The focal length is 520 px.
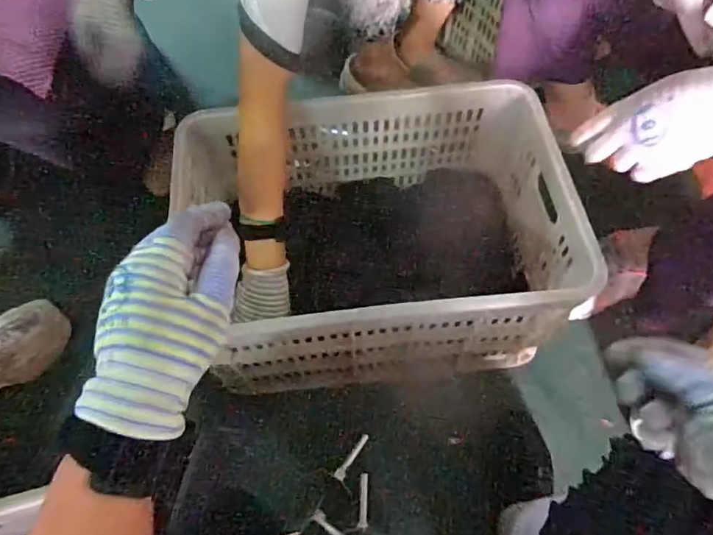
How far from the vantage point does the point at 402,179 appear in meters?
0.95

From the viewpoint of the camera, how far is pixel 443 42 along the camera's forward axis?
3.987 ft

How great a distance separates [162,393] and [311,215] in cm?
66.5

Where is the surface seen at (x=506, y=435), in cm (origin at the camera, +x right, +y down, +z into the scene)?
(22.1, 24.5, 80.0)

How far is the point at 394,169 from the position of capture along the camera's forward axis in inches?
36.38

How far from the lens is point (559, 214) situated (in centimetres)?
70.7

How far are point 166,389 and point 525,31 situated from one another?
813 mm

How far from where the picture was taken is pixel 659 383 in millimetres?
398

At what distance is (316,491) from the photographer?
78.0 centimetres

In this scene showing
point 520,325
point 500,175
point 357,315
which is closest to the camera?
point 357,315

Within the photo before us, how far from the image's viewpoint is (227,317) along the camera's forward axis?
0.32m

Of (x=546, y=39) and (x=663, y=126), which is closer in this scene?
(x=663, y=126)

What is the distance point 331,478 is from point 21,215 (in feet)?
2.46

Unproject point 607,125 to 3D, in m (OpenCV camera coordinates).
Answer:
(0.261, -0.150, 0.543)

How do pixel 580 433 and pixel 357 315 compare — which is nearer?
pixel 357 315

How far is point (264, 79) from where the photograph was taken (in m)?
0.70

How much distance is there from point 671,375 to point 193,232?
13.96 inches

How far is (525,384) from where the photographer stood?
0.90 m

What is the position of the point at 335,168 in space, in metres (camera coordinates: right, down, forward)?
(-0.038, -0.177, 0.907)

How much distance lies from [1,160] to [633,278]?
1.10 metres

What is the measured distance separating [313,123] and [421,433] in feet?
1.67

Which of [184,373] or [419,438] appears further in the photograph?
[419,438]

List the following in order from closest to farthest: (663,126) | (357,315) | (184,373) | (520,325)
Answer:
(184,373), (663,126), (357,315), (520,325)
